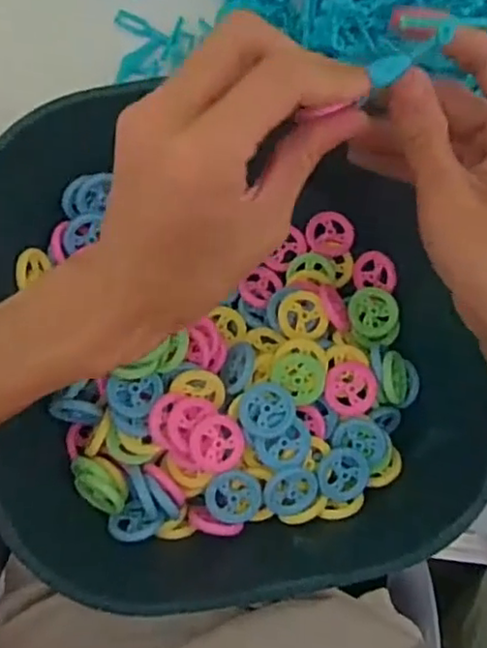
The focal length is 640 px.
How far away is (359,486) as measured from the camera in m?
0.352

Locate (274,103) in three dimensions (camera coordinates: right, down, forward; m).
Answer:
(0.010, -0.072, 0.208)

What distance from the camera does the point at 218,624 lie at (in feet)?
1.419

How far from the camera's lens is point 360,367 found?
35.9 cm

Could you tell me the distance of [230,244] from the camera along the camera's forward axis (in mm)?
231

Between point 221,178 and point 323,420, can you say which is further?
point 323,420

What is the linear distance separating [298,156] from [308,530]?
21.4 centimetres

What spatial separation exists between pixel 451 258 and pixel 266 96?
0.102m

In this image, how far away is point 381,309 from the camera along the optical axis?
37.8 cm

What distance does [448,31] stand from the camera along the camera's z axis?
0.234m

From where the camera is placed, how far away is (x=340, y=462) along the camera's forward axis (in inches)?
13.77

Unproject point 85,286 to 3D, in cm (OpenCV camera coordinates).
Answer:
(-6.1, -1.4, 24.8)

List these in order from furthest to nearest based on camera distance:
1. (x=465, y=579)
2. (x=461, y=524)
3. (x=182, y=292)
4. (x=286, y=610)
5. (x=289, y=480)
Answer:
(x=465, y=579)
(x=286, y=610)
(x=289, y=480)
(x=461, y=524)
(x=182, y=292)

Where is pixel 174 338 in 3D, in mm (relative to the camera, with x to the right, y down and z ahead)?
(-37, 8, 346)

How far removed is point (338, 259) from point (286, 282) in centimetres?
3.8

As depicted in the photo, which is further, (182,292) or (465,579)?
(465,579)

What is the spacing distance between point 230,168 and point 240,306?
0.568 feet

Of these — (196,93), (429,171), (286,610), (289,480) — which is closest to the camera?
(196,93)

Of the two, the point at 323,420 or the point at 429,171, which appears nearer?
the point at 429,171

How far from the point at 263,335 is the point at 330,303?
0.043 m

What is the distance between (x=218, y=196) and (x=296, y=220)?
19.4 cm

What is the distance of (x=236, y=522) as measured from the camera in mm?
344

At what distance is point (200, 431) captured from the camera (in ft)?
1.108
